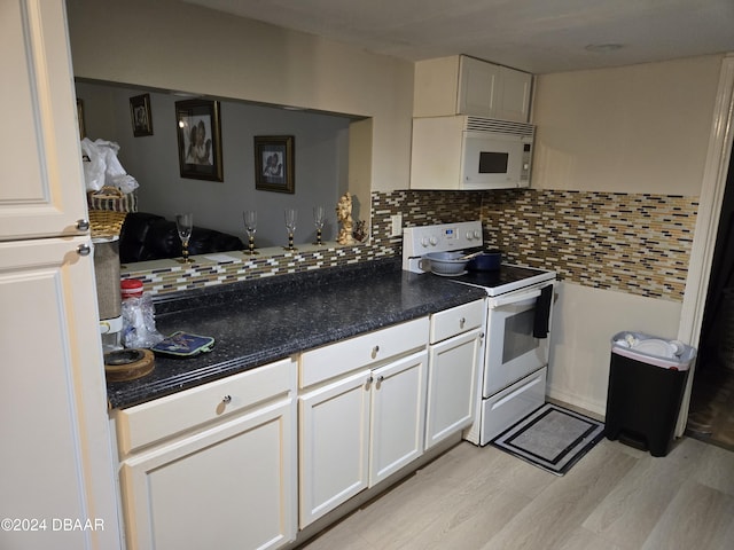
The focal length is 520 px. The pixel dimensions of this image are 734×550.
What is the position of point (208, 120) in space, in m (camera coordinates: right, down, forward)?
(-1.26, -1.22, 4.10)

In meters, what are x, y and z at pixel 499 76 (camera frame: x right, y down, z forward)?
(0.74, -1.12, 2.89)

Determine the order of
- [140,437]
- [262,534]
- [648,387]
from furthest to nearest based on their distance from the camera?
[648,387], [262,534], [140,437]

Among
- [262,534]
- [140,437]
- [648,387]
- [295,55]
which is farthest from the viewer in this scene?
[648,387]

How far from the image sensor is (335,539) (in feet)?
6.99

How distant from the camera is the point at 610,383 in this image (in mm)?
2842

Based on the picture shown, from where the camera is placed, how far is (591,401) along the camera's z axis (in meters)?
3.22

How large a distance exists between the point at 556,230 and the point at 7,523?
2975mm

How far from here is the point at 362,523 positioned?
223 centimetres

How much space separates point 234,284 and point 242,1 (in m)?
1.13

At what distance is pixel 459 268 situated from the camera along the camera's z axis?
289cm

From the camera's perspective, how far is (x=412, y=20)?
2057 mm

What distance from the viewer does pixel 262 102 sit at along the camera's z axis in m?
2.25

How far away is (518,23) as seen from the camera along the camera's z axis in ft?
6.77

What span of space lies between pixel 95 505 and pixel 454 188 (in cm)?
216

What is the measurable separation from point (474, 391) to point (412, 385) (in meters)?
0.54

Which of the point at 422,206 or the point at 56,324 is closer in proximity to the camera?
the point at 56,324

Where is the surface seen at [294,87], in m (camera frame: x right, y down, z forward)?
(-0.33, -0.85, 2.33)

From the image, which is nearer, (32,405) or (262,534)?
(32,405)

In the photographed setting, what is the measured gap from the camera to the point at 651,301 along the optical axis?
2900mm

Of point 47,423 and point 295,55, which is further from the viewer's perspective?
point 295,55

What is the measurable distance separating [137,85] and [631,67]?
249 centimetres

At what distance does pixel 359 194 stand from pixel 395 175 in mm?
233
